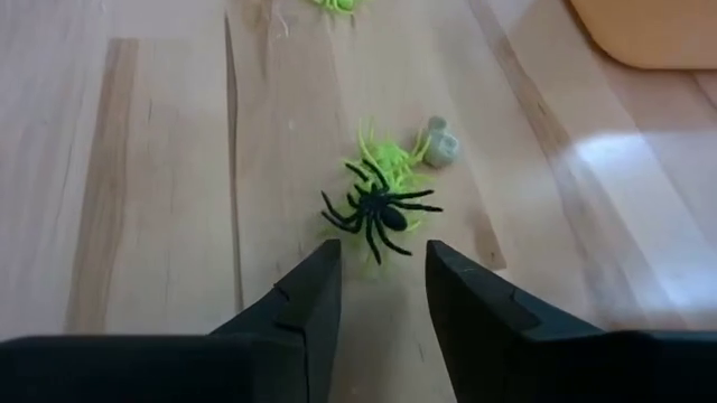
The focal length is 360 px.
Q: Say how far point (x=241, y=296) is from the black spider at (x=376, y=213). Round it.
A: 0.05m.
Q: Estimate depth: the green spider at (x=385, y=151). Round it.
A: 0.13m.
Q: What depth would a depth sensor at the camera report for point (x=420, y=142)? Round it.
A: 0.14m.
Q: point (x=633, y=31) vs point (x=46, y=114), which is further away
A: Point (x=633, y=31).
